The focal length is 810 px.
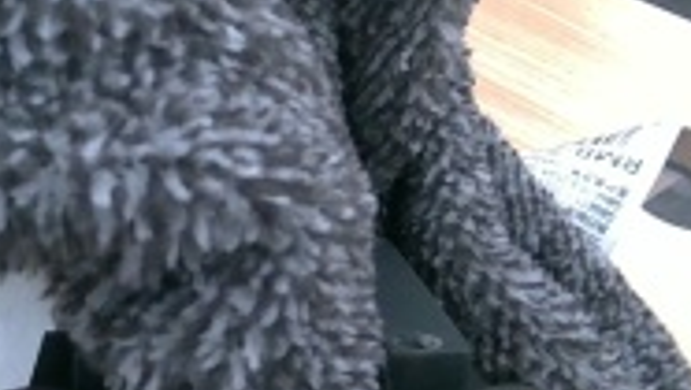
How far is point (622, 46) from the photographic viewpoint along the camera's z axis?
35.7 cm

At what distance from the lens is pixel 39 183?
0.061 metres

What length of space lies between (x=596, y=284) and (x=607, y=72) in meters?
0.241

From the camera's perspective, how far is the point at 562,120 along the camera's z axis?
32.3 cm

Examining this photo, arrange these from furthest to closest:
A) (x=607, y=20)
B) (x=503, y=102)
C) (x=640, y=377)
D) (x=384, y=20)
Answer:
(x=607, y=20) > (x=503, y=102) > (x=640, y=377) > (x=384, y=20)

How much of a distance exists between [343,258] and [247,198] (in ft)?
0.036

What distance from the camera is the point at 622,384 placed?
0.109m

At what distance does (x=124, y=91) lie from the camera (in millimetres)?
62

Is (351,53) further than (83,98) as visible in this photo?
Yes

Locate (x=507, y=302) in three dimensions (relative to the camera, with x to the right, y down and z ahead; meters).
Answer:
(0.019, 0.013, 0.102)

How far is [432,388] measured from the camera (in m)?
0.078

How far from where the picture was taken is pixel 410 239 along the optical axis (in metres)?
0.102

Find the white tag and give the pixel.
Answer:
(611, 176)

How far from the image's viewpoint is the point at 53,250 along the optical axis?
0.063 m

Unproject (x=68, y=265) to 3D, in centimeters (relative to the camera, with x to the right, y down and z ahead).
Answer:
(-2.3, 0.6, 6.4)

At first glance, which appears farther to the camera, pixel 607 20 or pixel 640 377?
pixel 607 20

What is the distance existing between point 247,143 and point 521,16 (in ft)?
1.019
